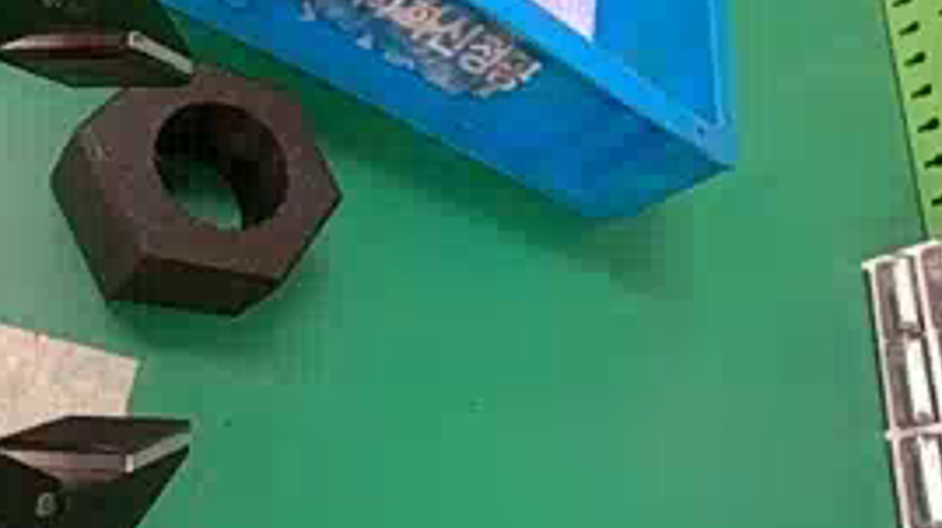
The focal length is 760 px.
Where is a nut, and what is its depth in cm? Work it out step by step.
Location: (180, 264)
Edges: (81, 250), (312, 140)
Apparent size = √((312 − 81)² + (250 − 140)²) = 256 px
Physical size ≈ 9.4 cm
Distance = focal length × physical size ÷ apparent size = 760 × 9.4 ÷ 256 = 27.9 cm
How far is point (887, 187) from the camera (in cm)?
80.5
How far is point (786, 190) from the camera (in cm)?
65.9
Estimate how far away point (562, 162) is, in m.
0.43
